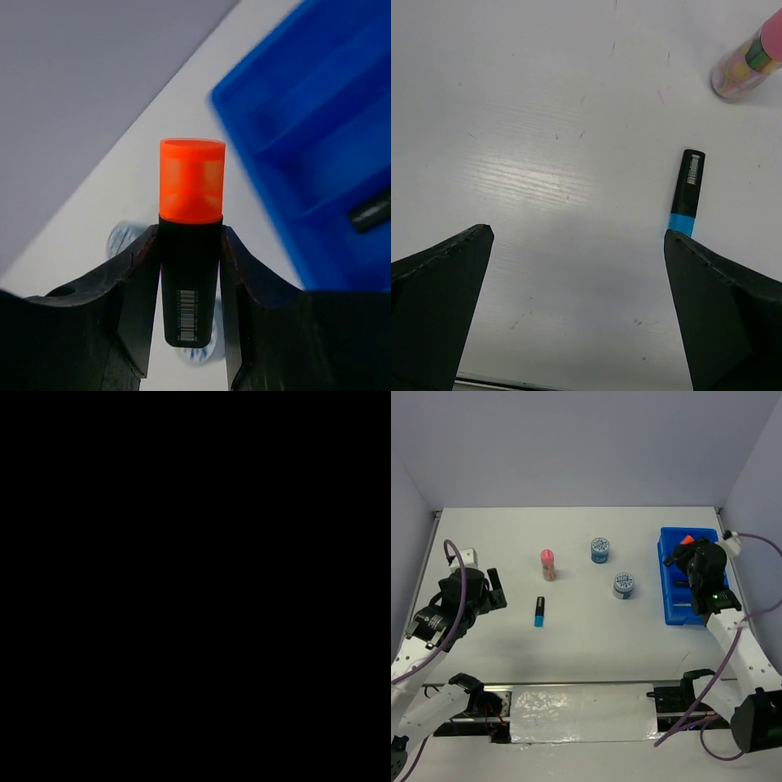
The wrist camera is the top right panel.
The fingertips would draw even with the blue-capped highlighter @ (686, 191) after a forward move of 6 inches.
The lateral offset of the blue-capped highlighter @ (686, 191) from the gripper fingertips is 4 inches right.
